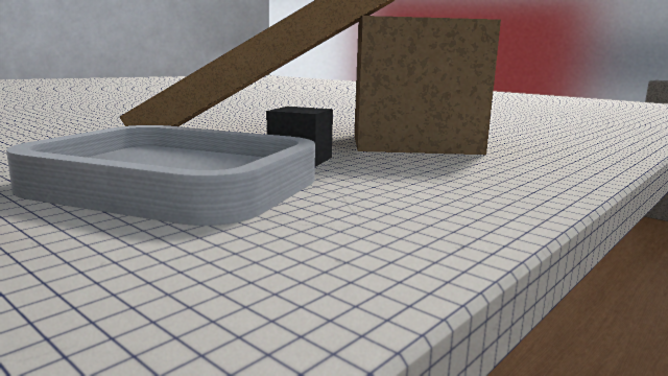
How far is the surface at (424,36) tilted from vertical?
0°.
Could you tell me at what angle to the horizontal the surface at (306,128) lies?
90°.
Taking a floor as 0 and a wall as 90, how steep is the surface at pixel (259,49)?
90°.
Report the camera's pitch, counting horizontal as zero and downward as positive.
15°.
